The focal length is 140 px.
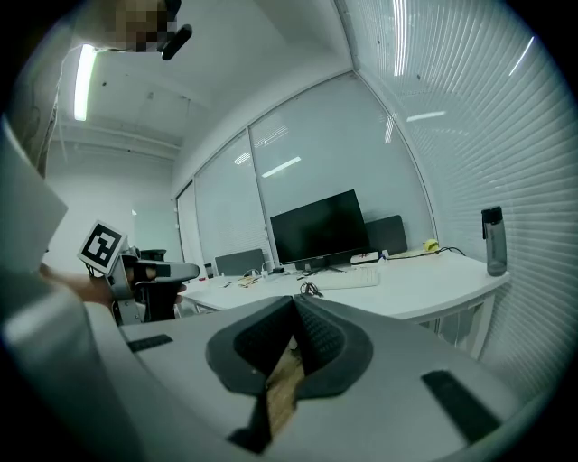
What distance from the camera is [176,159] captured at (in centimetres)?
238.1

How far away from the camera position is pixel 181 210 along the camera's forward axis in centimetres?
224.7

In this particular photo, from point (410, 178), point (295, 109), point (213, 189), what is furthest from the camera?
point (213, 189)

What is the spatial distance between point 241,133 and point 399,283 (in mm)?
1958

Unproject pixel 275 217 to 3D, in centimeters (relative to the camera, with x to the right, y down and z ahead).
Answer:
(-11.9, -8.6, 99.5)

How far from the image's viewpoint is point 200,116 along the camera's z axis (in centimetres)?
187.8

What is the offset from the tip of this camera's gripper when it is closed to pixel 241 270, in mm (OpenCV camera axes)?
(-523, 375, 1247)

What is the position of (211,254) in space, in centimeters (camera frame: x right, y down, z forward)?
(-108.9, 34.4, 168.2)

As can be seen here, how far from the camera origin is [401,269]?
533 millimetres

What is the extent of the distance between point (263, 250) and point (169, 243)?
7.626ft

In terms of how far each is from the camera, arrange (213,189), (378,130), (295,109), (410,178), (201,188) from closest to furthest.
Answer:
(410,178) → (378,130) → (295,109) → (213,189) → (201,188)

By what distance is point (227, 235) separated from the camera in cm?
150.1

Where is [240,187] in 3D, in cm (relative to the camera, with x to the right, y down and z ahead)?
(-55.2, -45.5, 138.1)

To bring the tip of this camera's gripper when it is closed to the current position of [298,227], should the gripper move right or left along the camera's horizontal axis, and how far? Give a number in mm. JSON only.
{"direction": "right", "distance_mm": 50}

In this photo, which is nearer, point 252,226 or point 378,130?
point 378,130

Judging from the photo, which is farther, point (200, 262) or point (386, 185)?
point (200, 262)

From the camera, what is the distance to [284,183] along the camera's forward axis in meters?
1.140

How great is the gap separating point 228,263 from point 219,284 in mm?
318

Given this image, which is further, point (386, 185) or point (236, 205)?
point (236, 205)

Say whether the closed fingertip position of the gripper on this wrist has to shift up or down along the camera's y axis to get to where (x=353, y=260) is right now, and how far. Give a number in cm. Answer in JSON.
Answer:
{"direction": "down", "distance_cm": 13.1}

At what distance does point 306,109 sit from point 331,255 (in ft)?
4.248

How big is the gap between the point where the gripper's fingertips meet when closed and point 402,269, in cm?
69.0

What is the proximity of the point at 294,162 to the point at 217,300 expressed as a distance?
1.186 m

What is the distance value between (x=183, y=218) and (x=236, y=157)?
1.704 m

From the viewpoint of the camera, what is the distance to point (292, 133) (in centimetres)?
109.7

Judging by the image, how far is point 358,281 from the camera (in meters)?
0.532

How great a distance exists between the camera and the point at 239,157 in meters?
1.400
